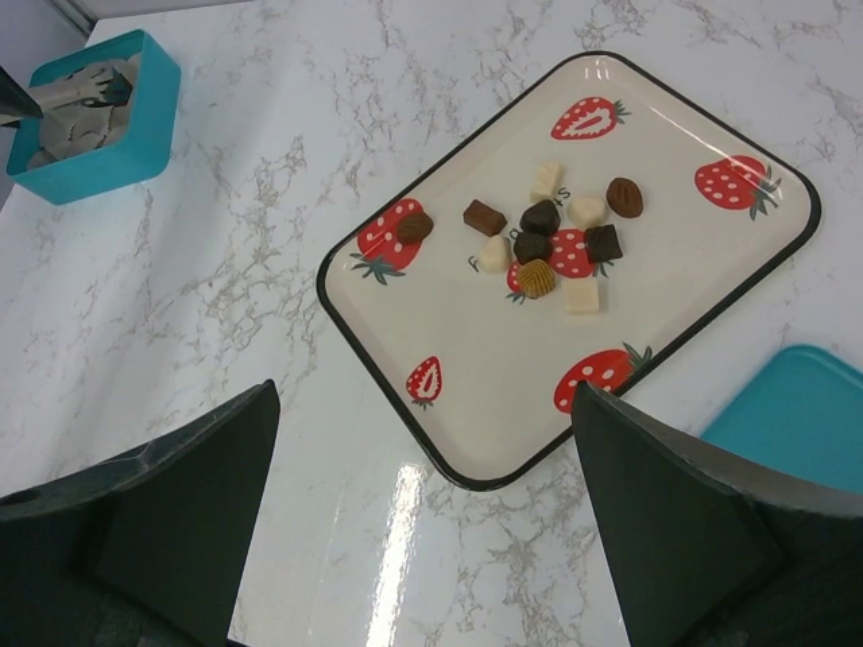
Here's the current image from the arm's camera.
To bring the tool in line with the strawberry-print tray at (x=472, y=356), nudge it right.
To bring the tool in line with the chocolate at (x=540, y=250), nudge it right.
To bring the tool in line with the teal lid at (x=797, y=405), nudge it right.
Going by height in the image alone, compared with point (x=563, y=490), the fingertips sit higher.
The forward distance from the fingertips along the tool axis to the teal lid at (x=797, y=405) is 0.10 m.
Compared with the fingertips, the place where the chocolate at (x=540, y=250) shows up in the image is higher.
